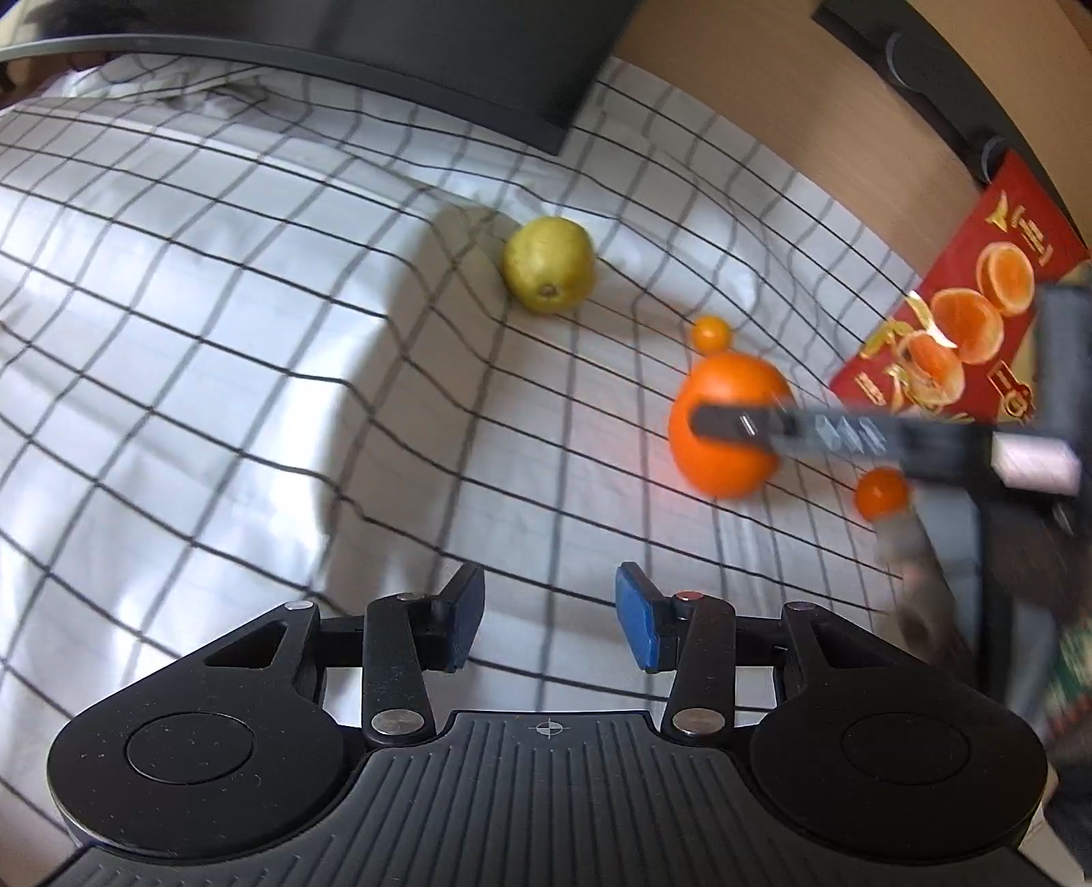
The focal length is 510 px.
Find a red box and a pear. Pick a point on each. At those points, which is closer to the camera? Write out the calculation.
Red box: at (956, 328), depth ≈ 37.9 cm
Pear: at (548, 265), depth ≈ 28.6 cm
Compare the depths: 28.6 < 37.9
Answer: pear
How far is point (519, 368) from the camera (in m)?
0.284
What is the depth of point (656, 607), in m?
0.108
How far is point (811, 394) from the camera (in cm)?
45.9
